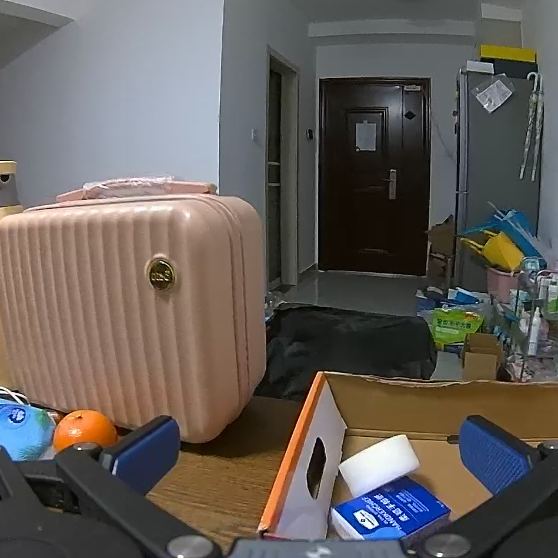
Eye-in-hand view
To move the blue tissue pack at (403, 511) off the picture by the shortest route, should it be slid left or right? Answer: right
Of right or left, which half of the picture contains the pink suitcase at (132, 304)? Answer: left
